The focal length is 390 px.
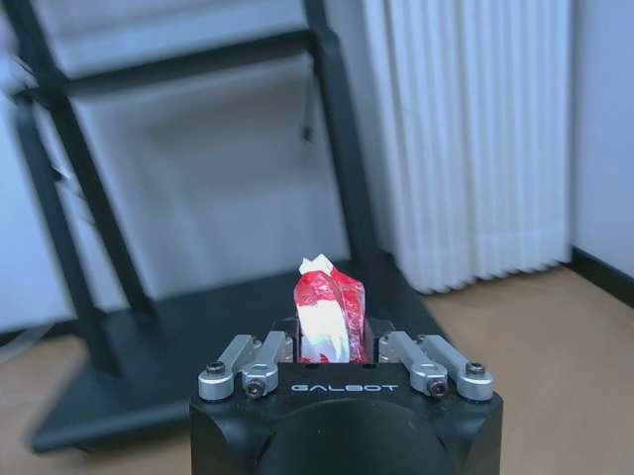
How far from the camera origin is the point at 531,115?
765 mm

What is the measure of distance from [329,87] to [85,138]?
1.658 ft

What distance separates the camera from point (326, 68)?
640mm

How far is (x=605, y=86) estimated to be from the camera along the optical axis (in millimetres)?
703

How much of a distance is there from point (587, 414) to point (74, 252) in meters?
0.855

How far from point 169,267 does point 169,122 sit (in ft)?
1.207

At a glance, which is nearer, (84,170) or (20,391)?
(84,170)

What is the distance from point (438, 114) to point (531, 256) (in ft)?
1.293

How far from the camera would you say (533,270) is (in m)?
0.928

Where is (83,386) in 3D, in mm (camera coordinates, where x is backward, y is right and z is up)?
(-702, -416, -265)

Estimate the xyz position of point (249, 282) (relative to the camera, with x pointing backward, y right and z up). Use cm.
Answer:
(-97.4, -15.7, -10.4)

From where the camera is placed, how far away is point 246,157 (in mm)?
925

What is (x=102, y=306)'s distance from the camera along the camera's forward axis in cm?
104.0

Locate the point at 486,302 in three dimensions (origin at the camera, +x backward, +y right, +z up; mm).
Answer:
(-852, 386, -135)

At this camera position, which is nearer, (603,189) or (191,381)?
(191,381)

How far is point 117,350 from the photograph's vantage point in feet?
2.597

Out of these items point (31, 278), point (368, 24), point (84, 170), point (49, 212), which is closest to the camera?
point (49, 212)

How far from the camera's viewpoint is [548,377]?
634mm

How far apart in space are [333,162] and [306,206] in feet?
0.572

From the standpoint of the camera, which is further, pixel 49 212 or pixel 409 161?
pixel 409 161

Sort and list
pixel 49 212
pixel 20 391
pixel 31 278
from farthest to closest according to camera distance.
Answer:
pixel 31 278 > pixel 20 391 > pixel 49 212

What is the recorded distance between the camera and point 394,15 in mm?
701

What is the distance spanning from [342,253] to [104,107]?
661 millimetres
